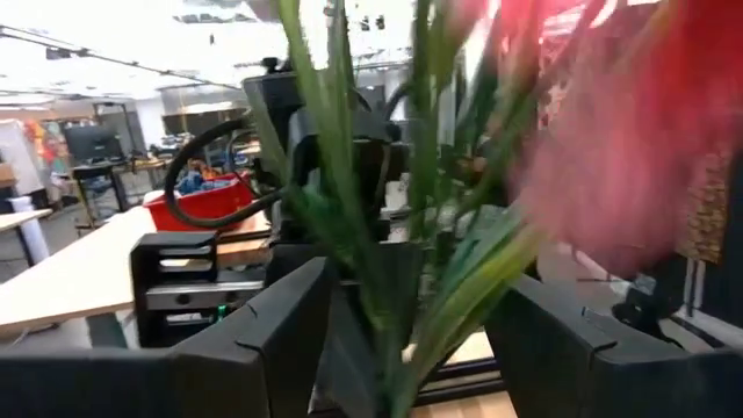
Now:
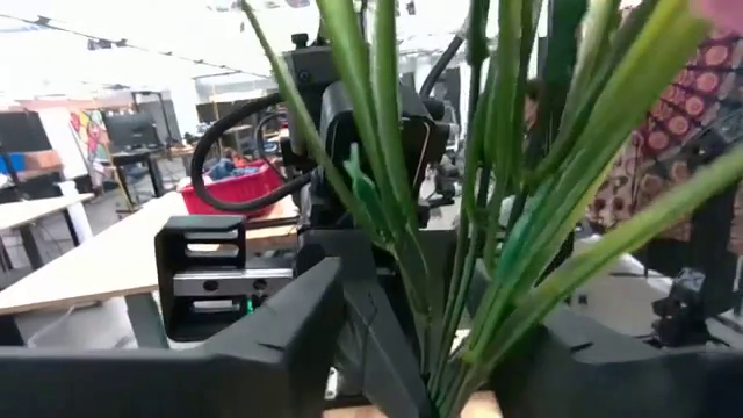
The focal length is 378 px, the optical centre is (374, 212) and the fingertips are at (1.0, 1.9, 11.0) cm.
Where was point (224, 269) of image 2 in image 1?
[197, 283]
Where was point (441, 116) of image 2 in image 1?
[399, 138]
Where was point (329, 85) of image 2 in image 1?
[296, 110]
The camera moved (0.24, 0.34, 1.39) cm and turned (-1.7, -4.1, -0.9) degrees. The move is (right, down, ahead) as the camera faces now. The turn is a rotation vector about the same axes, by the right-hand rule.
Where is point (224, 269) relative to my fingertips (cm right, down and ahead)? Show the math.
In image 1: (197, 283)
Lens distortion: small
Without the rotation = (197, 283) rotated by (1.7, 4.1, 0.9) degrees = (229, 267)
Parallax in x = 229 − 224 = 5 px, too small to triangulate
Depth by eye ≈ 17.8 cm
Right of the camera = (x − centre x) × depth ÷ focal length = (224 − 374) × 17.8 ÷ 378 = -7.1 cm
Down from the camera = (y − centre y) × depth ÷ focal length = (269 − 212) × 17.8 ÷ 378 = 2.7 cm
From the fingertips = (right, down, depth) − fingertips = (-7.1, 2.7, 17.8) − (1.0, 1.9, 11.0) = (-8.1, 0.8, 6.8) cm
Between the fingers? no
